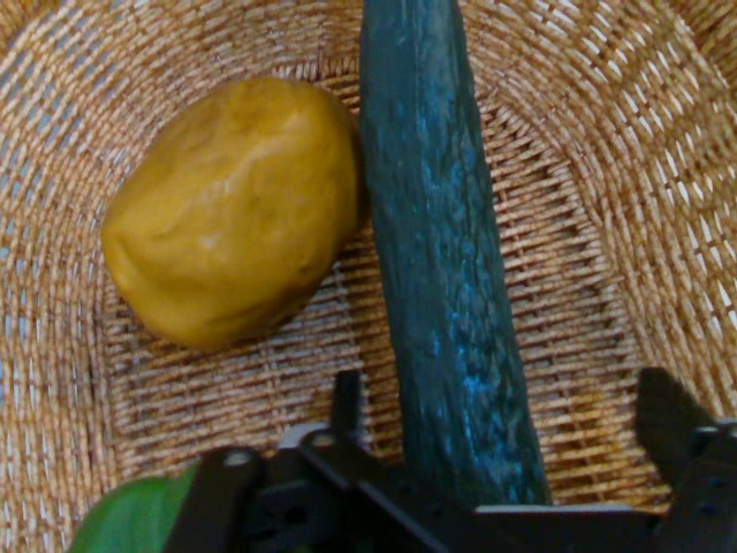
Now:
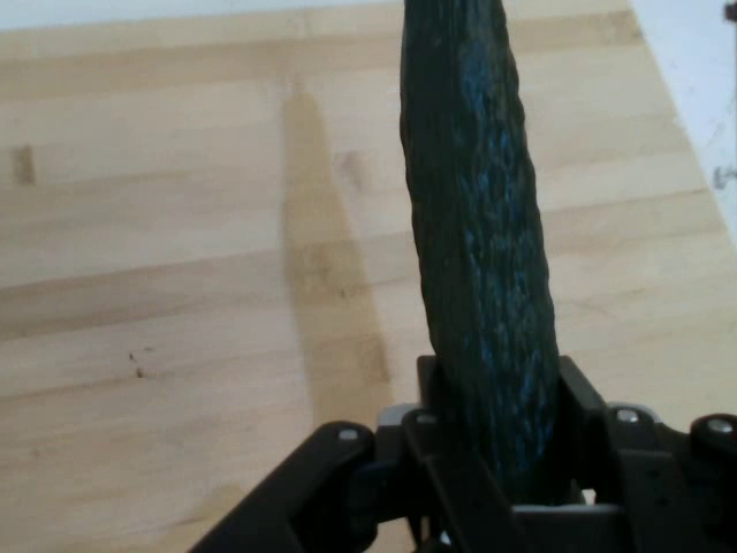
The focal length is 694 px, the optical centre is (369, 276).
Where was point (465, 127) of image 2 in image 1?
moved
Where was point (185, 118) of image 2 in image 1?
out of view
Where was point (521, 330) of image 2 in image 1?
moved
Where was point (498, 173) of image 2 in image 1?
moved
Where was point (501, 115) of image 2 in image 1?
moved
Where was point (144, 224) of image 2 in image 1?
out of view
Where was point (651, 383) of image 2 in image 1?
out of view
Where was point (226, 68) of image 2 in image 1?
out of view
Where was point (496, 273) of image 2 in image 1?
moved
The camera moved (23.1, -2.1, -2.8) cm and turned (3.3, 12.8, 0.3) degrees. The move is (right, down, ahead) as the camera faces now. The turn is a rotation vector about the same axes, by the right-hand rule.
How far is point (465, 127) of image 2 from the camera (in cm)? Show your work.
In image 1: it moved, so can't triangulate
Depth ≈ 15.2 cm
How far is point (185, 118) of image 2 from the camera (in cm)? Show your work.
In image 1: out of view, so can't triangulate
Depth ≈ 34.1 cm
